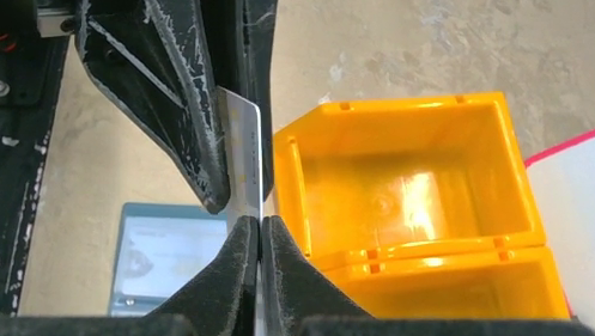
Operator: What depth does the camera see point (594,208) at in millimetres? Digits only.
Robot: 401
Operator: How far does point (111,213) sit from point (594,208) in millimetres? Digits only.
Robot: 378
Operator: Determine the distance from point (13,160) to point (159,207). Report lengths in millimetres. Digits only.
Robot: 136
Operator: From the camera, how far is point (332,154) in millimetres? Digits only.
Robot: 449
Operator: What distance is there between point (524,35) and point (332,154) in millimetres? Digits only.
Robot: 241
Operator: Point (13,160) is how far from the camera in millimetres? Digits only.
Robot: 432
